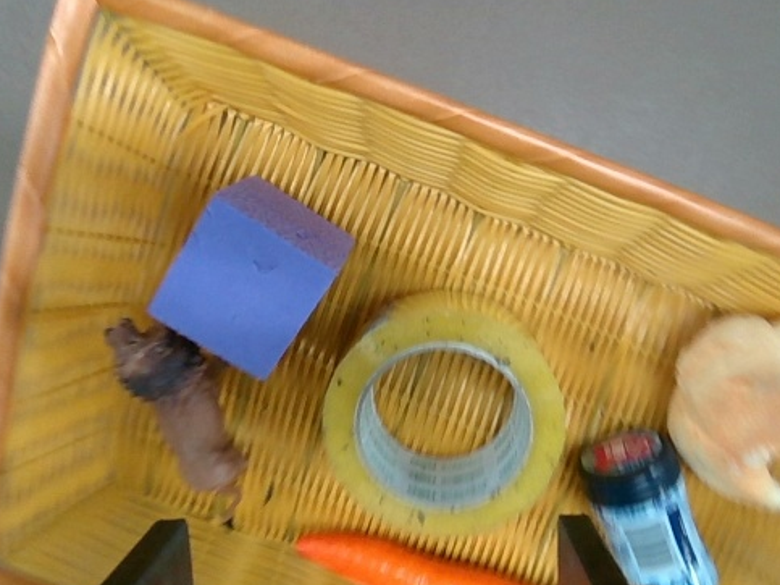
What are the camera-frame x, y, z coordinates of the tape, in cm? The axes are x right, y down, z forward.
Answer: [1.8, 9.5, 30.3]
